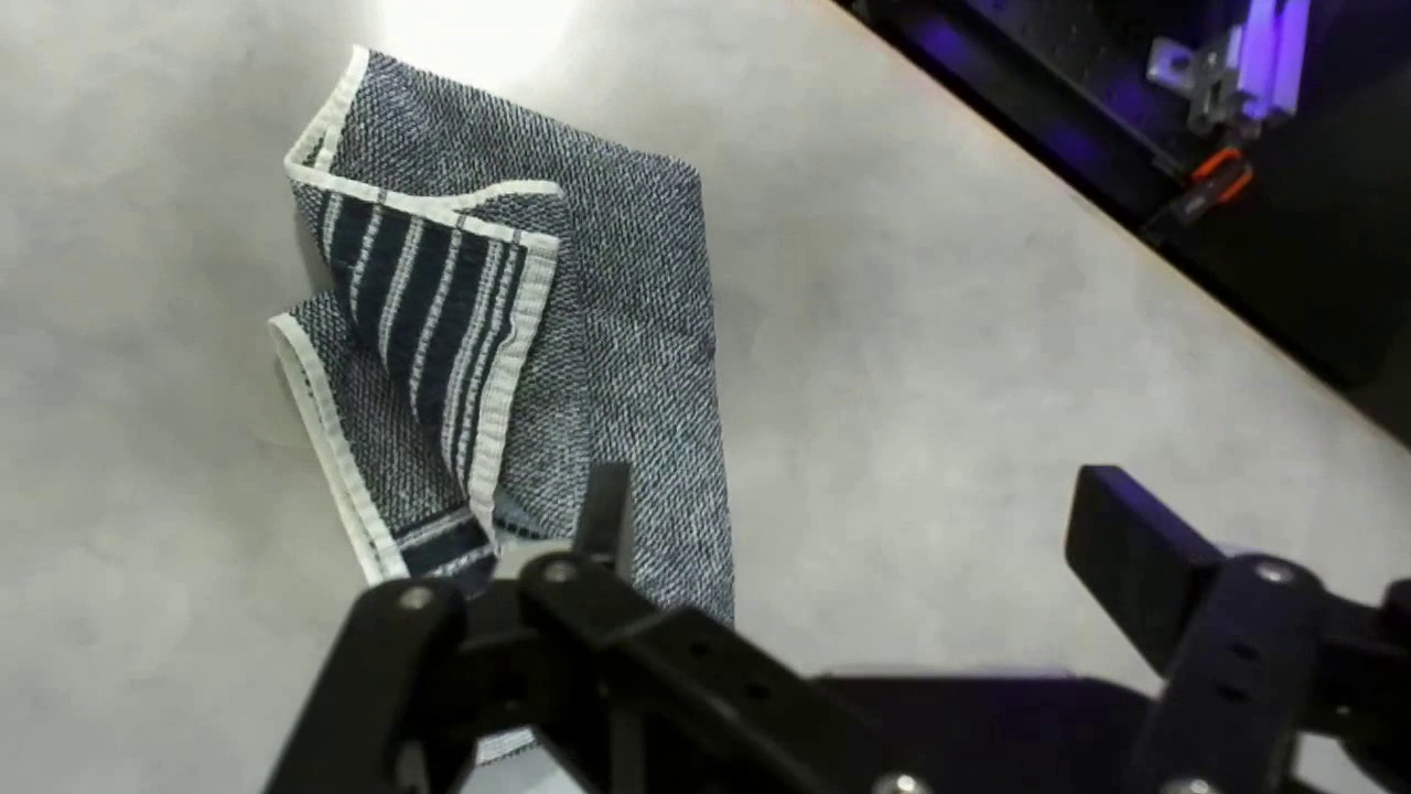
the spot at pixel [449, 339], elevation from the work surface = 3.8 cm
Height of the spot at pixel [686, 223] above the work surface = 2.7 cm
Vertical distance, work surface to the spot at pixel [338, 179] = 4.1 cm
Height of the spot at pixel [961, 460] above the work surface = 0.0 cm
